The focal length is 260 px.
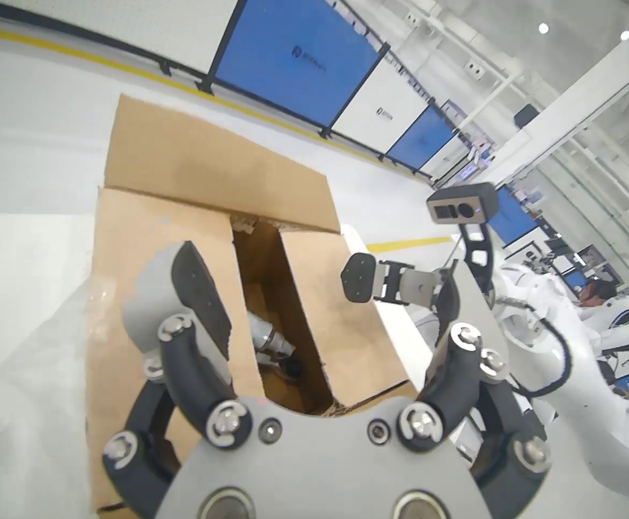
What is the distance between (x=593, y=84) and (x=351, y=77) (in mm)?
6382

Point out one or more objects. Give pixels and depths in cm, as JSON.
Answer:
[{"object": "smooth silvery cylinder", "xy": [265, 337], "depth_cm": 37.3}]

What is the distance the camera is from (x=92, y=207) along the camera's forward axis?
1035 mm

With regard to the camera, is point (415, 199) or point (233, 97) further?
point (415, 199)

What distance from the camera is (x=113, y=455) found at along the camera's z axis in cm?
7.3

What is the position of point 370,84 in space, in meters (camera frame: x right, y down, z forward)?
(0.636, -2.019, 2.840)

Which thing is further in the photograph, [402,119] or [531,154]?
[531,154]

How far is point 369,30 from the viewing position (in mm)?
2278

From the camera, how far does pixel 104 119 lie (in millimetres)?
1309

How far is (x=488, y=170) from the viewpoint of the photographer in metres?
6.575

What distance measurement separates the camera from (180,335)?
0.075 meters

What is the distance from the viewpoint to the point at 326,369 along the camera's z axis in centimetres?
26.3

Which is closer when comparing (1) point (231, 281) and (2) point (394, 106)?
(1) point (231, 281)

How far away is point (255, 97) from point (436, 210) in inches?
106.29

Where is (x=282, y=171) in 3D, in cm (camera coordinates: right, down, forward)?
(-4.8, -13.3, 38.7)

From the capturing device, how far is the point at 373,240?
243.5cm

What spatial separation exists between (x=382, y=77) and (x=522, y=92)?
611.0cm

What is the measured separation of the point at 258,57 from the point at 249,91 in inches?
12.26
